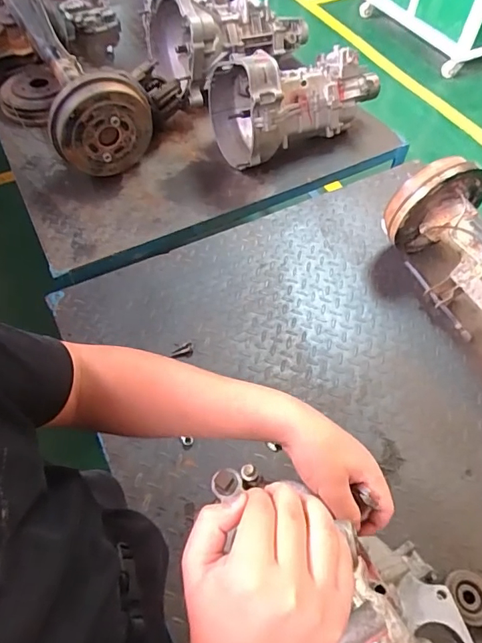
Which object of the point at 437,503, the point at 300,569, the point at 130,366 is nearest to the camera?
the point at 300,569

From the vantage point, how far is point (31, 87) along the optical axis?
1374 mm

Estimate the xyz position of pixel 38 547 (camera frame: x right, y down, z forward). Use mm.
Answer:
(-160, 178, 369)

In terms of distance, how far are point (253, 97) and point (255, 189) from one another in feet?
0.813

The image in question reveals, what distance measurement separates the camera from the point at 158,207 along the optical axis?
3.900 ft

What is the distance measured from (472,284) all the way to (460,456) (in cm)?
34.8

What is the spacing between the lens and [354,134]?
1341mm

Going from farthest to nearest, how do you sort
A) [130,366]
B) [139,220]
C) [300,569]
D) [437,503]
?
[139,220] → [437,503] → [130,366] → [300,569]

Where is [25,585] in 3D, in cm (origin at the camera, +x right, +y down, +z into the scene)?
(-15.4, 18.7, 33.3)

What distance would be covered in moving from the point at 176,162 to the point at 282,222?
14.53 inches

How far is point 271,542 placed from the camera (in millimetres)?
295

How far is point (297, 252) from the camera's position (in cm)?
113.1

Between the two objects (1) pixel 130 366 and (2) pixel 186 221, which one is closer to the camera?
(1) pixel 130 366

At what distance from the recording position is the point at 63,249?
1109 millimetres

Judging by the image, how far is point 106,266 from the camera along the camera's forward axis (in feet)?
3.630

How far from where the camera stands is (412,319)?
1064 millimetres

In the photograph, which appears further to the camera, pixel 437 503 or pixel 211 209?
pixel 211 209

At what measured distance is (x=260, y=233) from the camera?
1.153 meters

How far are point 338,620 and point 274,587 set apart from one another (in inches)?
1.93

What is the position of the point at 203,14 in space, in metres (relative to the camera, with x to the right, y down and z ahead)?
(-0.102, -0.841, 1.218)

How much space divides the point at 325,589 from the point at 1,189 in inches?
87.37

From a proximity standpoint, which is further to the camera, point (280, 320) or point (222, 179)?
point (222, 179)

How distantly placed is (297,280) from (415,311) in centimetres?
27.4
